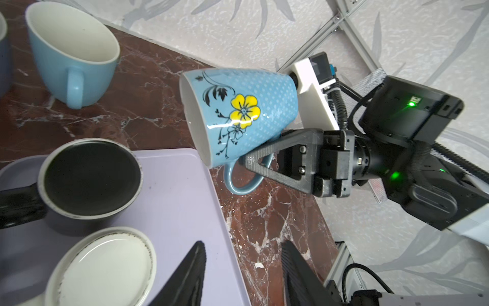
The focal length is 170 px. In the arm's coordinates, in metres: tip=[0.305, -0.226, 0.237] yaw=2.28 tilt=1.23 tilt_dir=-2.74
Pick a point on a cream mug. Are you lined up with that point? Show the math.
Cream mug: pixel (106, 267)
Where the gripper would land if lowered straight down: (151, 271)
Gap right in the image ≈ -0.040 m
Gap up in the image ≈ 0.000 m
Image right, in the arm's axes = (cos(yaw), sin(yaw)) = (cos(2.28), sin(2.28)) = (-0.651, 0.759)
Image up, in the arm's axes = (-sin(yaw), cos(yaw)) = (-0.759, -0.651)
Move = gap right × image right + gap up × image up = -0.040 × (-0.651, 0.759) + 0.000 × (-0.759, -0.651) = (0.026, -0.030) m
Goal = tip + move = (0.305, -0.226) + (0.026, -0.030) = (0.331, -0.256) m
Distance to move = √(0.026² + (-0.030)²) = 0.040 m
Lined up (within 0.02 m)? 0.040 ≥ 0.02, so no
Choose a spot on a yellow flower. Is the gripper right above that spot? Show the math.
Yellow flower: pixel (243, 116)
Where the gripper would land if lowered straight down: (151, 271)
Gap right in the image ≈ -0.007 m, ignoring height (the point only appears right of the landing spot because of the viewpoint)
Gap up in the image ≈ 0.087 m
Image right, in the arm's axes = (cos(yaw), sin(yaw)) = (cos(2.28), sin(2.28)) = (-0.651, 0.759)
Image up, in the arm's axes = (-sin(yaw), cos(yaw)) = (-0.759, -0.651)
Move = gap right × image right + gap up × image up = -0.007 × (-0.651, 0.759) + 0.087 × (-0.759, -0.651) = (-0.061, -0.062) m
Goal = tip + move = (0.305, -0.226) + (-0.061, -0.062) = (0.244, -0.288) m
Distance to move = √((-0.061)² + (-0.062)²) = 0.087 m
Lined up (within 0.02 m)? 0.087 ≥ 0.02, so no
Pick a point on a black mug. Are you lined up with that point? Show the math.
Black mug: pixel (90, 177)
Where the gripper would land if lowered straight down: (151, 271)
Gap right in the image ≈ -0.083 m
Gap up in the image ≈ 0.067 m
Image right, in the arm's axes = (cos(yaw), sin(yaw)) = (cos(2.28), sin(2.28)) = (-0.651, 0.759)
Image up, in the arm's axes = (-sin(yaw), cos(yaw)) = (-0.759, -0.651)
Move = gap right × image right + gap up × image up = -0.083 × (-0.651, 0.759) + 0.067 × (-0.759, -0.651) = (0.003, -0.107) m
Goal = tip + move = (0.305, -0.226) + (0.003, -0.107) = (0.308, -0.333) m
Distance to move = √(0.003² + (-0.107)²) = 0.107 m
Lined up (within 0.02 m)? 0.107 ≥ 0.02, so no
